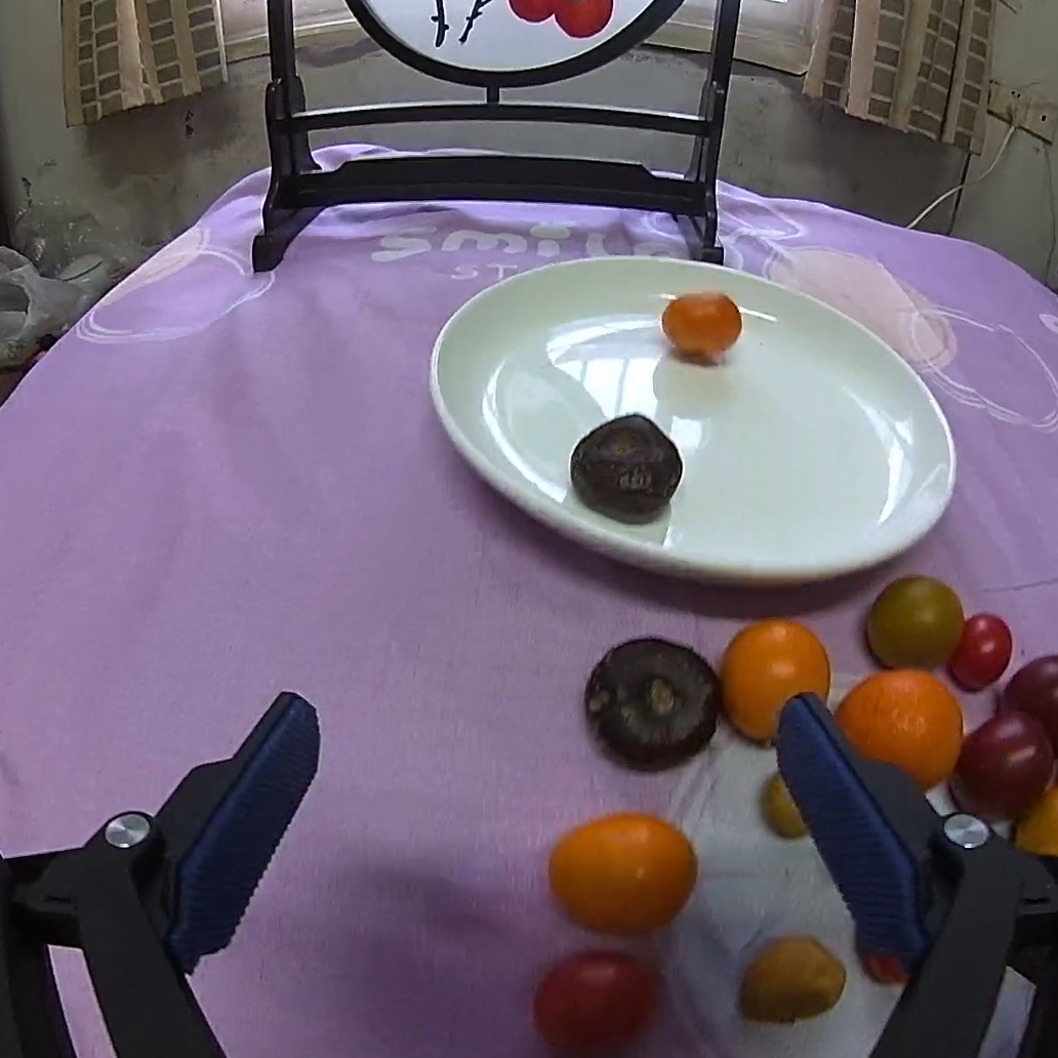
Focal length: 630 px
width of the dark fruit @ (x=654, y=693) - 1.7 inches
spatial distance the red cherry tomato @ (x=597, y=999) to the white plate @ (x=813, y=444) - 10.3 inches
